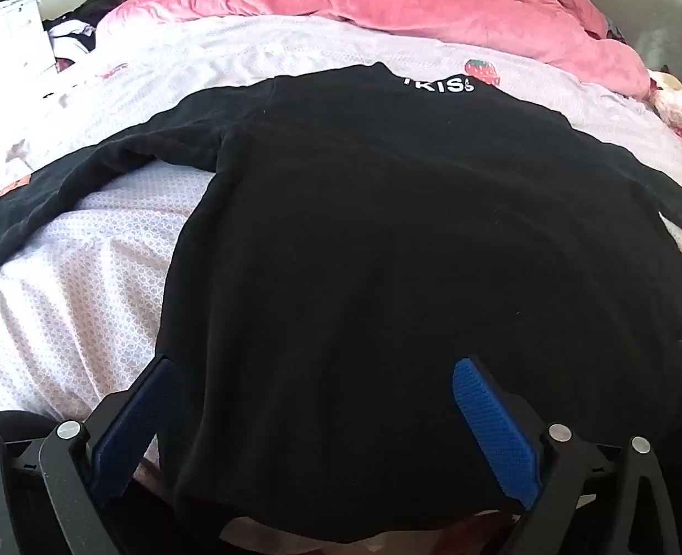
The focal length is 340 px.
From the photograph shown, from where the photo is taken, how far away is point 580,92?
16.90 inches

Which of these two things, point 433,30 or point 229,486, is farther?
point 433,30

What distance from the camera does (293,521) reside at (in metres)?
0.116

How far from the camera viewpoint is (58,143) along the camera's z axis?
26.5cm

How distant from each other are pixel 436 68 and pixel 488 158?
0.231 metres

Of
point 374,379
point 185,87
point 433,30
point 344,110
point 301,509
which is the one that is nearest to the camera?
point 301,509

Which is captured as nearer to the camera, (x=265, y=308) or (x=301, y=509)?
(x=301, y=509)

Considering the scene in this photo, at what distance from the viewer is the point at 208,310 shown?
0.491 feet

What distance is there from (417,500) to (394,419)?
3.9 cm

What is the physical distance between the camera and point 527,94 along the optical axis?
384 millimetres

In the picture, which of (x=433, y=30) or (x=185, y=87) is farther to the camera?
(x=433, y=30)

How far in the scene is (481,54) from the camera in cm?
44.2

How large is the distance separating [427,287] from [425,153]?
0.440 feet

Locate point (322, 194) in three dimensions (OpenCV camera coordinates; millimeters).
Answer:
(-11, -50, 203)

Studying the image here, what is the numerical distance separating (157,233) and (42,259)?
0.094 m

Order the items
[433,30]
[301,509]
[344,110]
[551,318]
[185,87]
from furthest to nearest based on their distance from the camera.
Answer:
[433,30] > [185,87] > [344,110] > [551,318] > [301,509]

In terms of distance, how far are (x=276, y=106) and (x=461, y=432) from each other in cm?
28.4

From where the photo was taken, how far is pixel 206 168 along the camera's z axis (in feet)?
0.731

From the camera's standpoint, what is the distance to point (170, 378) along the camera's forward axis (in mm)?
104

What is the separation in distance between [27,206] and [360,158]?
0.272m

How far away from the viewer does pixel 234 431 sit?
12.8 centimetres

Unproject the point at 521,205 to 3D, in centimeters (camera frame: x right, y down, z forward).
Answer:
(13.0, -5.0, 21.6)

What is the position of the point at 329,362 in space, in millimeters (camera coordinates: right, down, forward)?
(-5, 37, 147)
